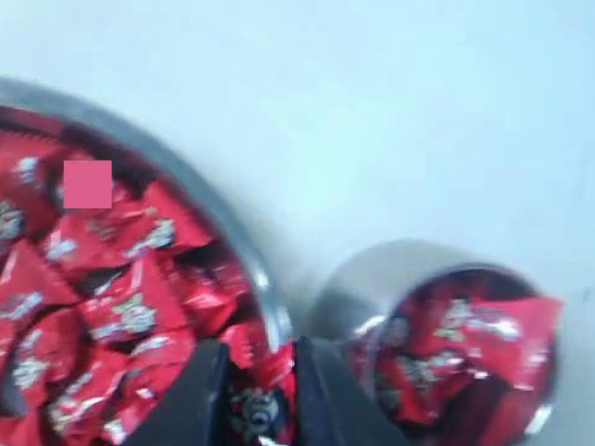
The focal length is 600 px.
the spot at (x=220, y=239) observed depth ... 8.4 inches.
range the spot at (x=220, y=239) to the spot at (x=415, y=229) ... 3.7 inches.
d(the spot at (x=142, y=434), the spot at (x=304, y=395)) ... 1.1 inches.
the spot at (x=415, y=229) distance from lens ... 10.5 inches.
